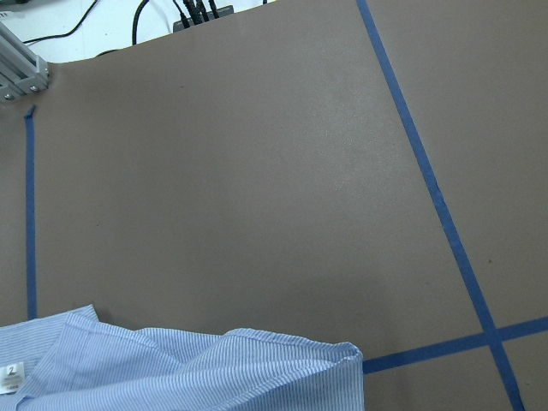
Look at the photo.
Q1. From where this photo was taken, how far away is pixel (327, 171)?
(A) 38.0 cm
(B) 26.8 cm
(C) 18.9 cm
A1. A

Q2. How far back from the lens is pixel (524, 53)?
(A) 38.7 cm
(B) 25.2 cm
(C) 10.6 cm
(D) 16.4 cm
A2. A

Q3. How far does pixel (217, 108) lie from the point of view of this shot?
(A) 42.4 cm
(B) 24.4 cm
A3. A

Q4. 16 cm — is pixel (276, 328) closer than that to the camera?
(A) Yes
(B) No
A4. B

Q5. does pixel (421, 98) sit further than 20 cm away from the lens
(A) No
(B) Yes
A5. B

